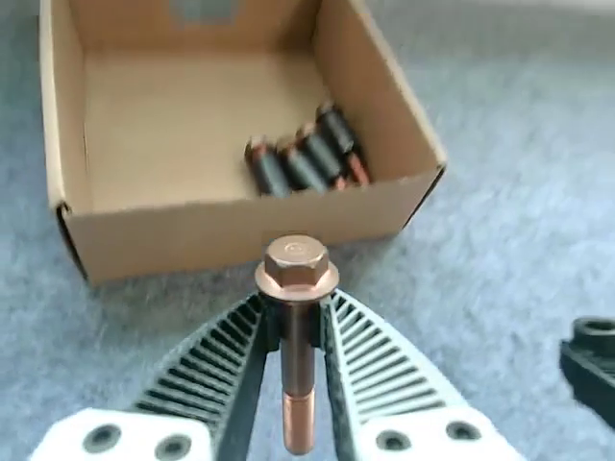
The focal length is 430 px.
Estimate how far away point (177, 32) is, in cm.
29.5
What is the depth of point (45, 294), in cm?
21.2
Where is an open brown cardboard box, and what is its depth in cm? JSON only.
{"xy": [241, 231], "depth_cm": 20.3}
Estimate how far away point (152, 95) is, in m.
0.282
